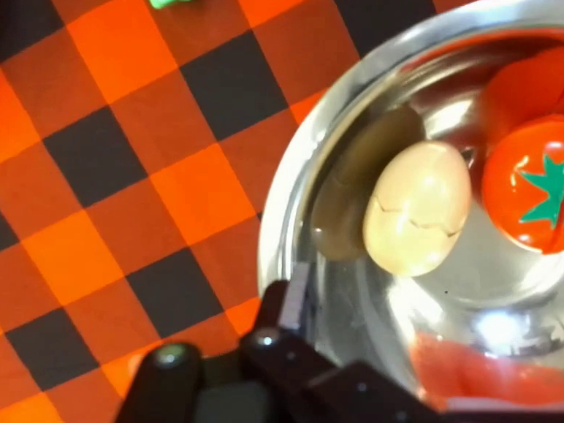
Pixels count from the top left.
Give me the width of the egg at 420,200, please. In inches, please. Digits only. 1.6
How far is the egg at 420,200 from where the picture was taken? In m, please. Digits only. 0.226
